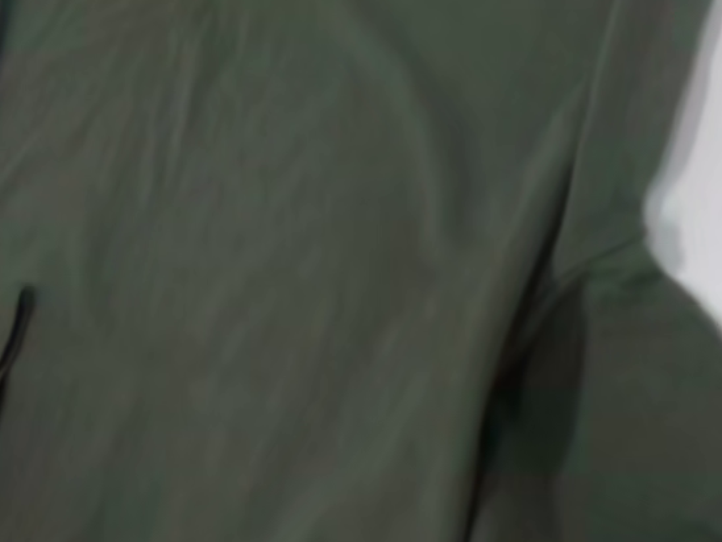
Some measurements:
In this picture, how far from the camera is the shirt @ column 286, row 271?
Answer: about 0.325 m
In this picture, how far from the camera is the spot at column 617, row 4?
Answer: about 0.302 m
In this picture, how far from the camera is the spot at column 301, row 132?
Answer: about 0.363 m
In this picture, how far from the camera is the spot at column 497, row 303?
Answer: about 0.263 m
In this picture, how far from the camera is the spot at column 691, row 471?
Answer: about 0.217 m
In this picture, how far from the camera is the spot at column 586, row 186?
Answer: about 0.266 m
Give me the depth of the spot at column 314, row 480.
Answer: about 0.270 m
